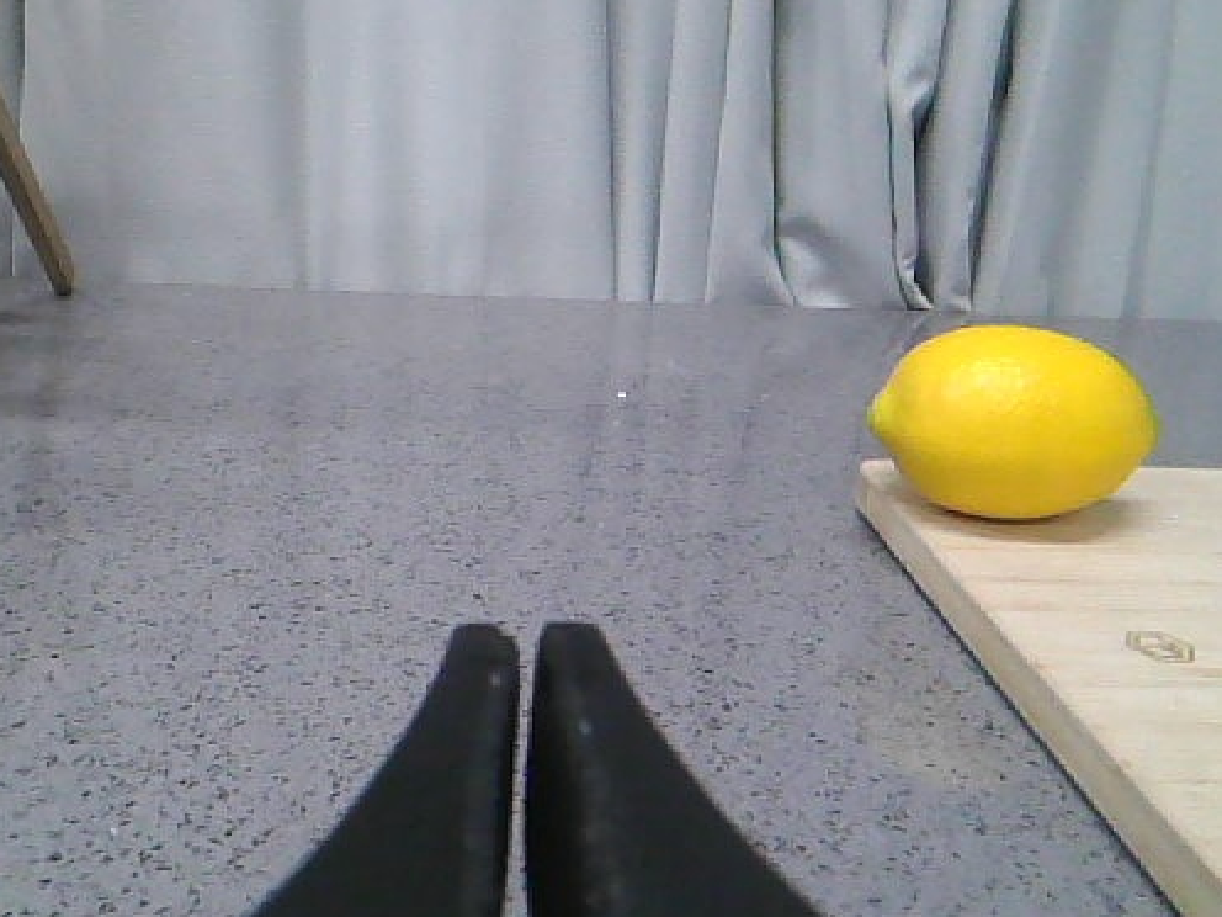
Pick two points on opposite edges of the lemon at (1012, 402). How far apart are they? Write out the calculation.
Real size ~ 6.3 cm
Endpoints: (1012, 326), (1012, 518)
Size in the image = 518 - 326 = 192 px
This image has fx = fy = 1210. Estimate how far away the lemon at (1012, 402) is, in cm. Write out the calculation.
Depth = focal length * real size / size in the image = 1210 * 6.3 / 192 = 39.7 cm
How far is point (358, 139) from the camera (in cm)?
76.9
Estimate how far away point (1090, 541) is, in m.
0.399
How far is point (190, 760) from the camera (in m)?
0.296
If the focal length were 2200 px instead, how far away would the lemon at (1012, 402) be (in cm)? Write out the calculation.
Depth = focal length * real size / size in the image = 2200 * 6.3 / 192 = 72.2 cm
